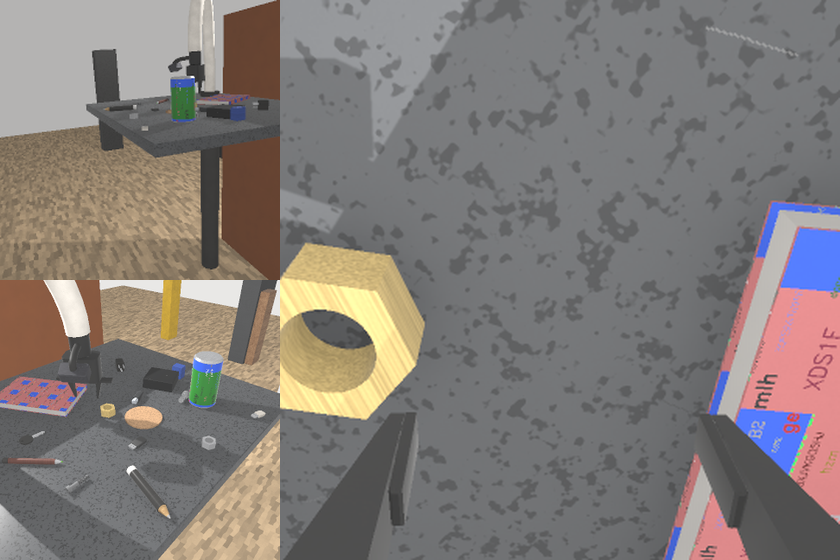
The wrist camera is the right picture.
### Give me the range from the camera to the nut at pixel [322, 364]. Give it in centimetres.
14.1

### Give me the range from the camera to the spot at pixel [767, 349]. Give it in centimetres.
13.8

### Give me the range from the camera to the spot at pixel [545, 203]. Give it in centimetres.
13.6

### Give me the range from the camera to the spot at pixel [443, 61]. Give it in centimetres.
12.1

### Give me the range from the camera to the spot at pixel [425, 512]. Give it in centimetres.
17.4

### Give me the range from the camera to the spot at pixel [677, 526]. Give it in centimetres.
18.0

